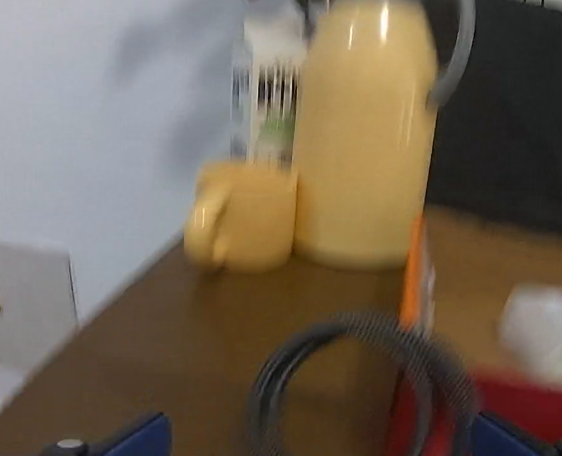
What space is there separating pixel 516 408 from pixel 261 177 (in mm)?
332

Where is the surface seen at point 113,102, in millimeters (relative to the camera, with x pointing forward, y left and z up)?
(738, 280, 216)

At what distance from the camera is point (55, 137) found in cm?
78.0

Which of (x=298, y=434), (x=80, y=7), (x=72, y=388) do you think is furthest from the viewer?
(x=80, y=7)

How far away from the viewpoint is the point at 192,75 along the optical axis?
699mm

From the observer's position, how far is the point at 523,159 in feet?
1.715

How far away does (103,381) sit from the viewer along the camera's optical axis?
262 mm

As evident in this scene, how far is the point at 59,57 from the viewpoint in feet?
2.405

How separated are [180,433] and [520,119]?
510 mm

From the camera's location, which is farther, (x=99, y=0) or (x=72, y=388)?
(x=99, y=0)

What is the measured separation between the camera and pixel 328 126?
1.401 feet

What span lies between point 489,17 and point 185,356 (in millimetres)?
503

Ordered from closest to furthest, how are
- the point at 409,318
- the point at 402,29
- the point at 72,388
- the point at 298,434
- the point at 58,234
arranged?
the point at 409,318 < the point at 298,434 < the point at 72,388 < the point at 402,29 < the point at 58,234

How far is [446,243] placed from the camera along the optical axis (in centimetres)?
38.1

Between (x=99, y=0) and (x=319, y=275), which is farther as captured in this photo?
(x=99, y=0)

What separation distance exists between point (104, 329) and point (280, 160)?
28.1cm

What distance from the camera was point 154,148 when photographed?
0.748m

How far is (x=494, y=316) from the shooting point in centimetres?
36.2

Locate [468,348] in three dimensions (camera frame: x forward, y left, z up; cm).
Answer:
(31.5, -13.6, -8.5)

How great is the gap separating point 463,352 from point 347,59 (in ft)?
0.882

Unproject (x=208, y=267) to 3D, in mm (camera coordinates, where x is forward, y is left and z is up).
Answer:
(410, 63, -34)

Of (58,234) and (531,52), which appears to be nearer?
(531,52)

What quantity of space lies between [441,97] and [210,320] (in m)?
0.280
